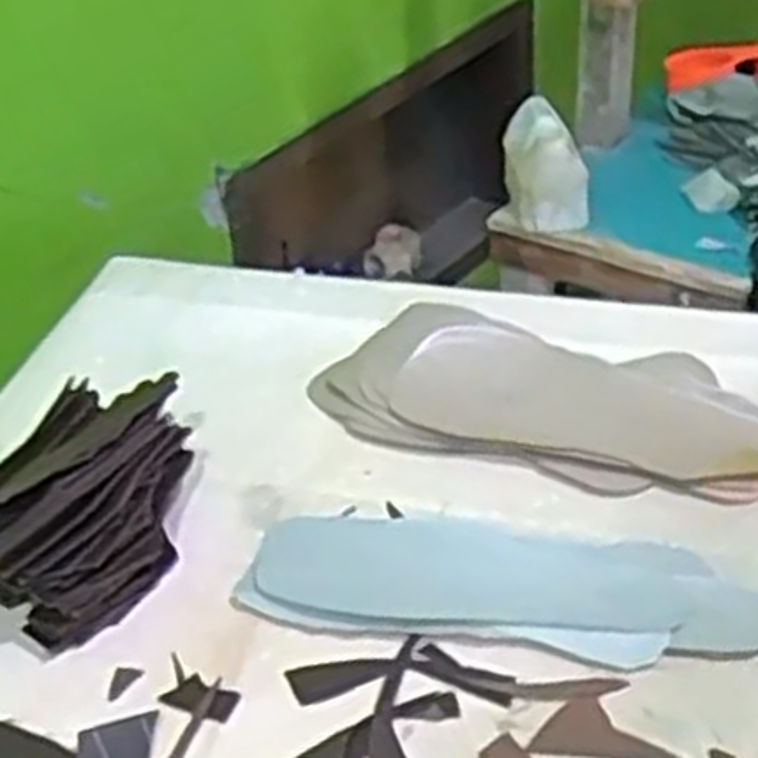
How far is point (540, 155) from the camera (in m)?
1.27
